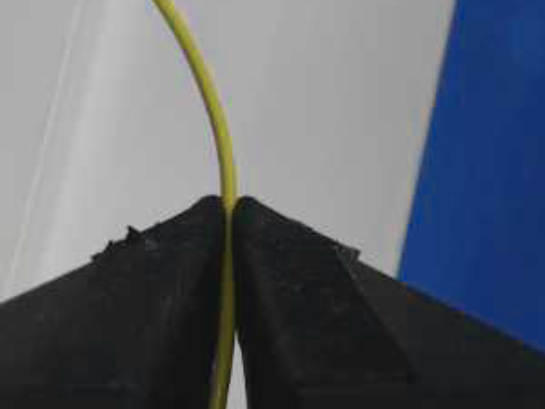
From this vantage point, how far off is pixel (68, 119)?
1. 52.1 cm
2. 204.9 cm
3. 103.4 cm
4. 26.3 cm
4
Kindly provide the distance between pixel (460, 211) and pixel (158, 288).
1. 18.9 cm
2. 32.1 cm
1
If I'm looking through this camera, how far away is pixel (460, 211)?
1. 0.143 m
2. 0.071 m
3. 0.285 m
3
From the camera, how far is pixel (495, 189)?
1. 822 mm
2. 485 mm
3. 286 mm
3
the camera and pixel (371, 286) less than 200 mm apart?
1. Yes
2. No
1
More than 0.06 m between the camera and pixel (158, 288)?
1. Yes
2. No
1
